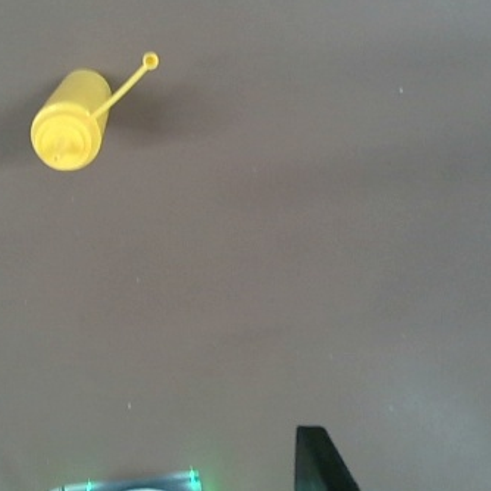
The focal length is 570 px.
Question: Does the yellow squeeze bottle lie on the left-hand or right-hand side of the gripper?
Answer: Left.

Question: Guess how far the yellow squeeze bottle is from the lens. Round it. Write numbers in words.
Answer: Thirty-seven centimetres.

